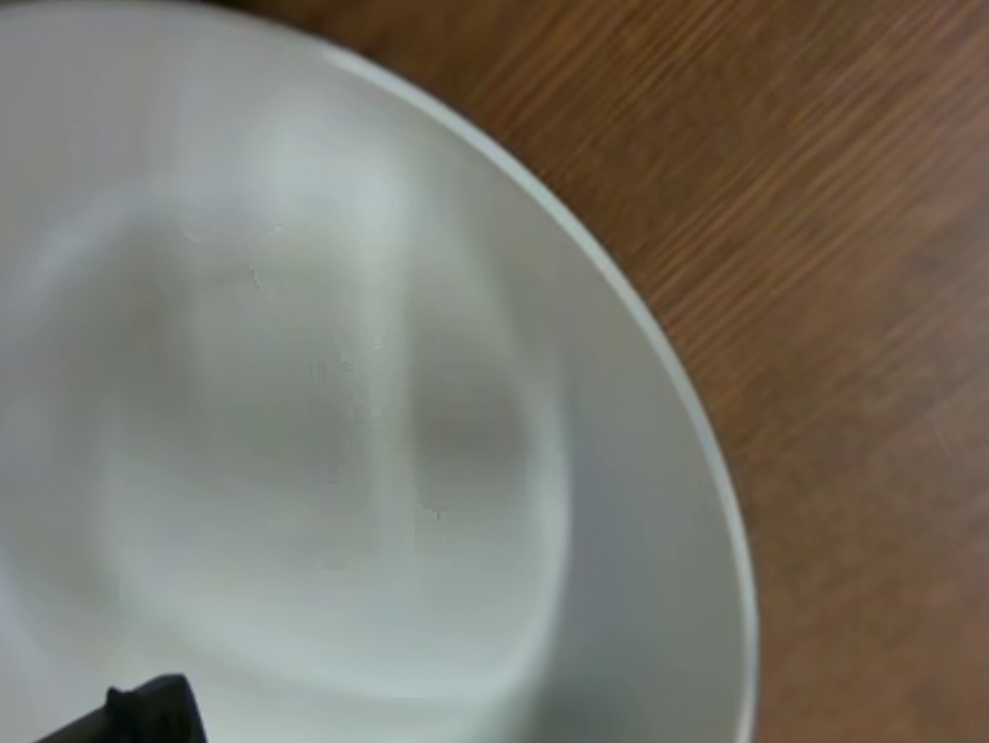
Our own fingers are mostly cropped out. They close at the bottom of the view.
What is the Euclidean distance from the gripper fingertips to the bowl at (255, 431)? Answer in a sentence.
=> From the fingertips, the distance to the bowl at (255, 431) comes to 0.126 m.
